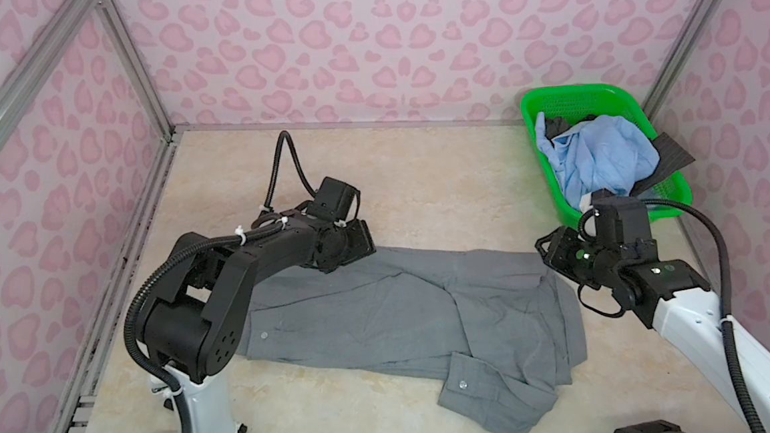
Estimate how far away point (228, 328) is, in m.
0.511
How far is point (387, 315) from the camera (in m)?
0.910
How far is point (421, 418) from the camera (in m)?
0.811
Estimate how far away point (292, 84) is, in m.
1.169
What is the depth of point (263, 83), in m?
1.168
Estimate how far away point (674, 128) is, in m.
1.160
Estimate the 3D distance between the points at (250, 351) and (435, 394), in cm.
32.0
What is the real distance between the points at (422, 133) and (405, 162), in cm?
10.5
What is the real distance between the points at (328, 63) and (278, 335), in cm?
59.1
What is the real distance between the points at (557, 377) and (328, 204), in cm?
47.4
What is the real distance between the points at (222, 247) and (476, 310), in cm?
52.6
